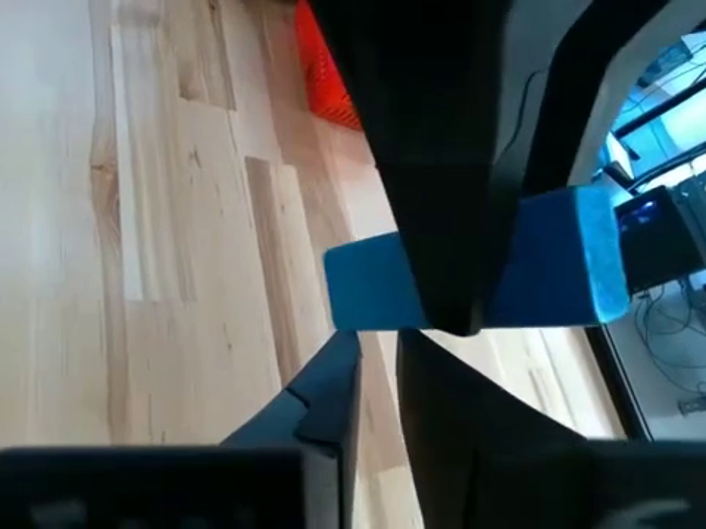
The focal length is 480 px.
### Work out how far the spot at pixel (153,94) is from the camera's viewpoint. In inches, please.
12.5 in or so.

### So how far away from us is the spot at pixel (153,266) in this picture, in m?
0.267 m or so.

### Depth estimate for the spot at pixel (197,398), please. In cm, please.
It's about 25.1 cm away.

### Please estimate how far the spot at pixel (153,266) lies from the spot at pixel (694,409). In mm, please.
Just about 3429 mm.

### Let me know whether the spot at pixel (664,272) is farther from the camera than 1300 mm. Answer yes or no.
Yes.

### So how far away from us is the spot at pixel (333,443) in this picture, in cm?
6.0 cm or so.

